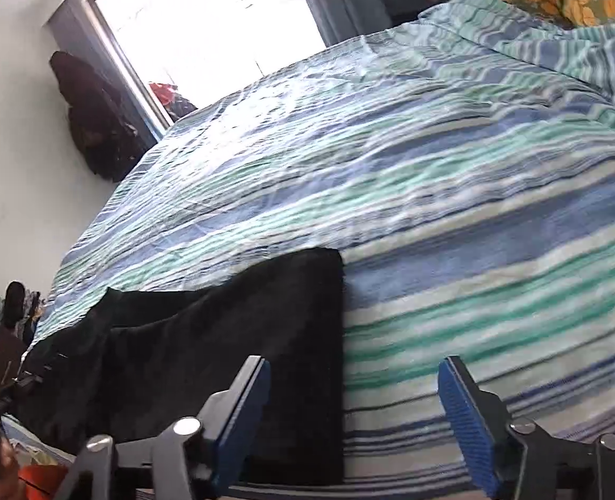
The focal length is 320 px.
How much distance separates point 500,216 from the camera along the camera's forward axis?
0.691 ft

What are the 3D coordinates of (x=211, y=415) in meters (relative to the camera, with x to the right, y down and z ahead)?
(-0.028, 0.045, 0.078)

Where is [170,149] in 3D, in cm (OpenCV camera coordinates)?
(-57.0, -41.5, 121.2)

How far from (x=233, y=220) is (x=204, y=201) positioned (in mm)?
139

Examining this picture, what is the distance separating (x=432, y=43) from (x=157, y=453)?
1.032 m

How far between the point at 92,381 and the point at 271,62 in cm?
266.7

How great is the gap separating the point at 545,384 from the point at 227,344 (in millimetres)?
206

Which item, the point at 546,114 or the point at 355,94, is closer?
the point at 546,114

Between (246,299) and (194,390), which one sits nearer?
(194,390)

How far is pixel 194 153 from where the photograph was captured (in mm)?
915

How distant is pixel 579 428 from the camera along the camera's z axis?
0.094 metres

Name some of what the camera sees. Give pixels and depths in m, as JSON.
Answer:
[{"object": "pants", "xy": [252, 347], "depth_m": 0.210}]

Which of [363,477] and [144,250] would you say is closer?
[363,477]

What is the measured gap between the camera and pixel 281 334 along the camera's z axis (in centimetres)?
20.4

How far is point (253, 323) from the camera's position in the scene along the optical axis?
0.224 m

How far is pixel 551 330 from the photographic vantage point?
0.134 m

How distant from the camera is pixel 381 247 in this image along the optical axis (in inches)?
9.91

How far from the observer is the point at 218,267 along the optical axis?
34.9cm
